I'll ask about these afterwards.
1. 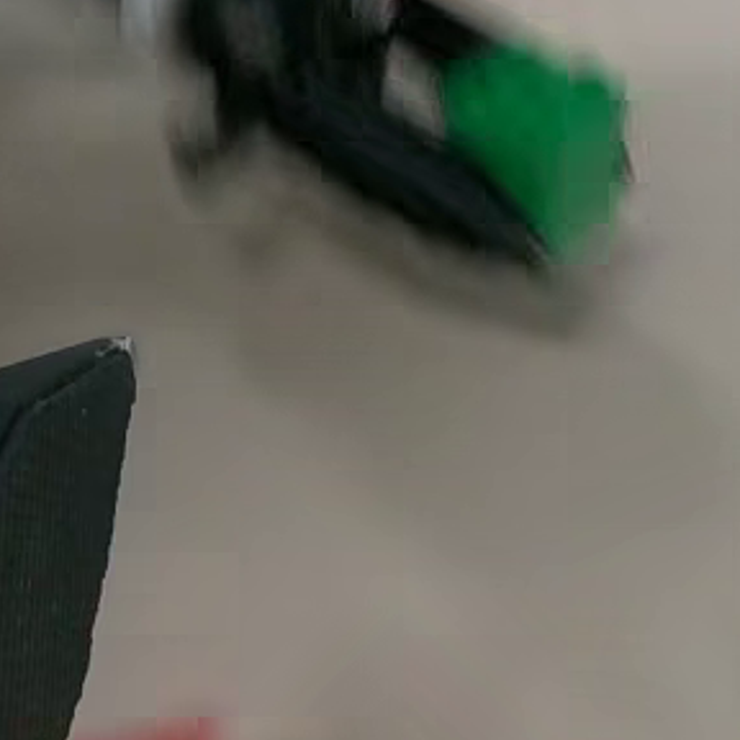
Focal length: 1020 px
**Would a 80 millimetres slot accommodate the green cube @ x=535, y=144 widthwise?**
yes

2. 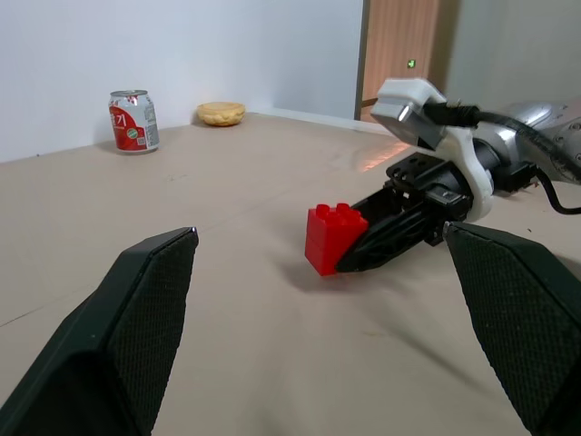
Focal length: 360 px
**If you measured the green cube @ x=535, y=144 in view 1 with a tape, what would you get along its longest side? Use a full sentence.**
The longest side of the green cube @ x=535, y=144 in view 1 is approximately 50 millimetres.

